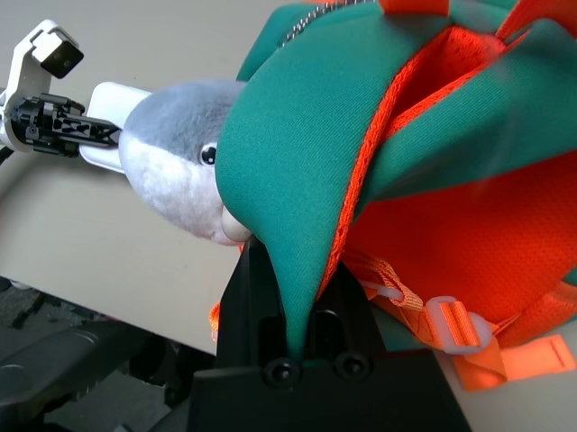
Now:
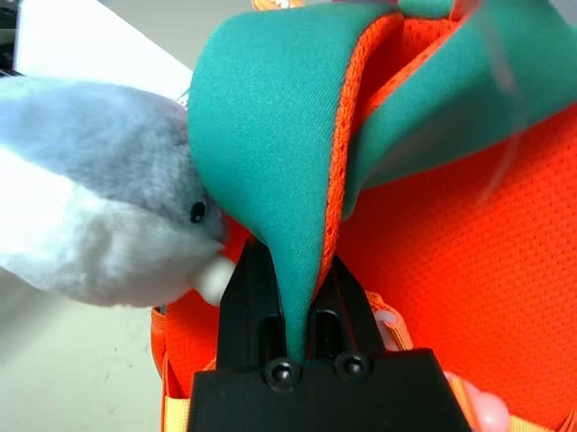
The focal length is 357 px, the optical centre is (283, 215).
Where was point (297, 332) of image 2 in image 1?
moved
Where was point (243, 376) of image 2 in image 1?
on the gripper
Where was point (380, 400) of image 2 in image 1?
on the gripper
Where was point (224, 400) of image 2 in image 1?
on the gripper
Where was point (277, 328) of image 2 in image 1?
on the gripper
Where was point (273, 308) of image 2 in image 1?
on the gripper
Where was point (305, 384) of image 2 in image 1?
on the gripper
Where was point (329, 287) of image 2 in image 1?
on the gripper
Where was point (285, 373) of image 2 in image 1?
on the gripper
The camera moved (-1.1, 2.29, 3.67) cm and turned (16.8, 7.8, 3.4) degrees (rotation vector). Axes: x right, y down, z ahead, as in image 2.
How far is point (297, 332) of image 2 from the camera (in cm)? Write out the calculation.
Match in image 1: it moved, so can't triangulate
Estimated depth ≈ 8.9 cm
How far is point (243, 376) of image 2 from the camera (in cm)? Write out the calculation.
Match in image 1: it moves with the camera, so can't triangulate
Estimated depth ≈ 6.8 cm
